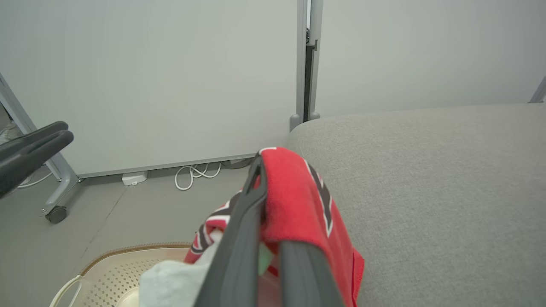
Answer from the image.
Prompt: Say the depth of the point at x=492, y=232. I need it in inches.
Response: Approx. 9.1 inches.

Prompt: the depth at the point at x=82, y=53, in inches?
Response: Approx. 23.8 inches.

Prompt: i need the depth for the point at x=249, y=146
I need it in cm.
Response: Approx. 86.6 centimetres.

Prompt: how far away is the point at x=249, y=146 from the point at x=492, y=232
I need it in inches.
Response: Approx. 29.0 inches.

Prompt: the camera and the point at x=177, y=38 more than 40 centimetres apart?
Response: Yes.

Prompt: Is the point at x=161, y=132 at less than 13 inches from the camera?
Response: No.

